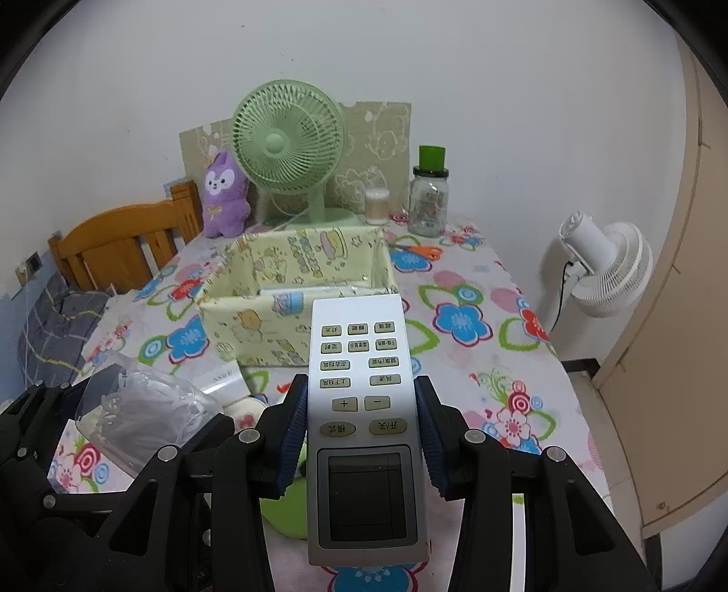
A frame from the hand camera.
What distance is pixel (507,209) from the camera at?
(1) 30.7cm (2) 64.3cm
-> (2)
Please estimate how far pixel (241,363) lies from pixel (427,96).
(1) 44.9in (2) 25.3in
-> (2)
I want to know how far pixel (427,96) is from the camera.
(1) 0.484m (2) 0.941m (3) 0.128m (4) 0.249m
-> (1)
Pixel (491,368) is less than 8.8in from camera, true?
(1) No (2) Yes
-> (1)
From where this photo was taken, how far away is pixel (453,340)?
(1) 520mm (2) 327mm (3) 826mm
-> (2)
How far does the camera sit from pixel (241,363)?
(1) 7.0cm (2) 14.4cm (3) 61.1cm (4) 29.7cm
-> (4)
